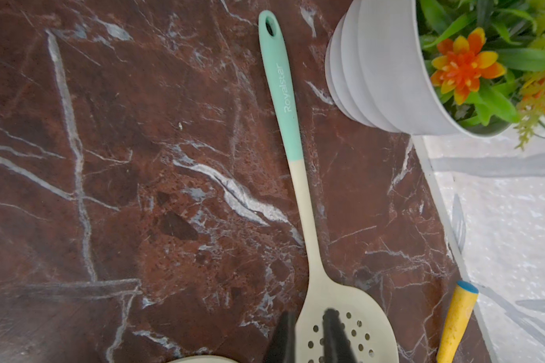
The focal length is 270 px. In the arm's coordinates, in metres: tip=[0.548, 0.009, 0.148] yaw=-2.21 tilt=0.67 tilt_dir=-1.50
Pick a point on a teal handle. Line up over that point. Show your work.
Teal handle: pixel (270, 34)
Going straight down, the gripper lands at: (225, 235)
Offset right in the image ≈ 0.036 m
Offset up in the image ≈ 0.148 m
Image right, in the arm's axes = (cos(yaw), sin(yaw)) = (cos(-2.21), sin(-2.21)) = (-0.597, -0.803)
Image up, in the arm's axes = (-sin(yaw), cos(yaw)) = (0.803, -0.597)
Move = offset right × image right + offset up × image up = 0.036 × (-0.597, -0.803) + 0.148 × (0.803, -0.597) = (0.097, -0.117) m
Target = tip + move = (0.548, 0.009) + (0.097, -0.117) = (0.645, -0.108) m
Distance to move = √(0.097² + (-0.117)²) = 0.152 m
Lined up already (within 0.02 m)? 0.152 ≥ 0.02, so no
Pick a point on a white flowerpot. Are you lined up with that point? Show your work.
White flowerpot: pixel (397, 92)
Going straight down, the gripper lands at: (225, 235)
Offset right in the image ≈ 0.079 m
Offset up in the image ≈ 0.093 m
Image right, in the arm's axes = (cos(yaw), sin(yaw)) = (cos(-2.21), sin(-2.21)) = (-0.597, -0.803)
Image up, in the arm's axes = (-sin(yaw), cos(yaw)) = (0.803, -0.597)
Move = offset right × image right + offset up × image up = 0.079 × (-0.597, -0.803) + 0.093 × (0.803, -0.597) = (0.028, -0.119) m
Target = tip + move = (0.548, 0.009) + (0.028, -0.119) = (0.576, -0.110) m
Distance to move = √(0.028² + (-0.119)²) = 0.122 m
Lined up (within 0.02 m)? 0.122 ≥ 0.02, so no
